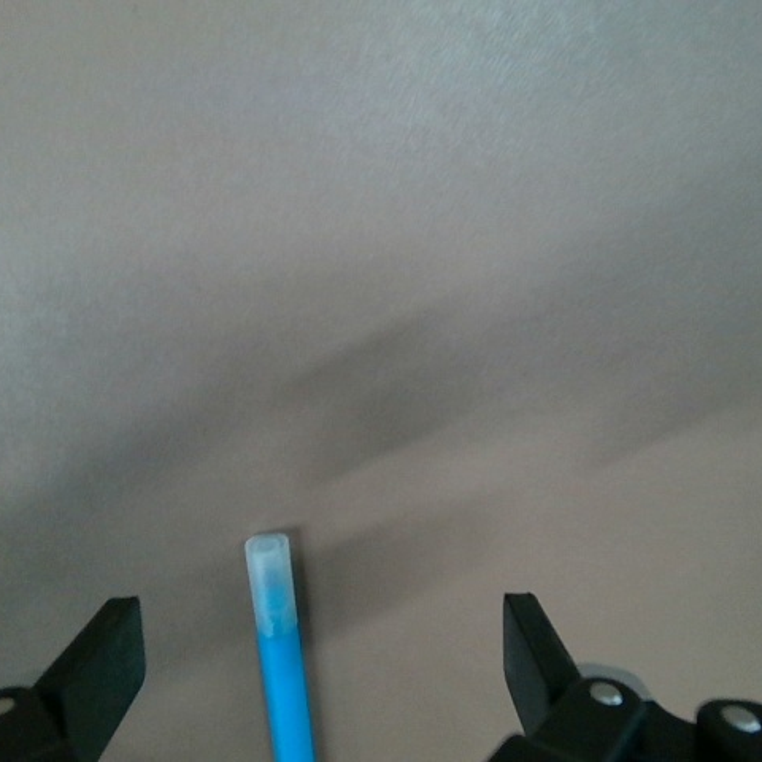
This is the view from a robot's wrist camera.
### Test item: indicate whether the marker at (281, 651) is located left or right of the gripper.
left

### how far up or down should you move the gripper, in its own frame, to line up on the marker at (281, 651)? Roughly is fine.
down 5 cm

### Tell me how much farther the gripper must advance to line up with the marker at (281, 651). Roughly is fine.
6 cm

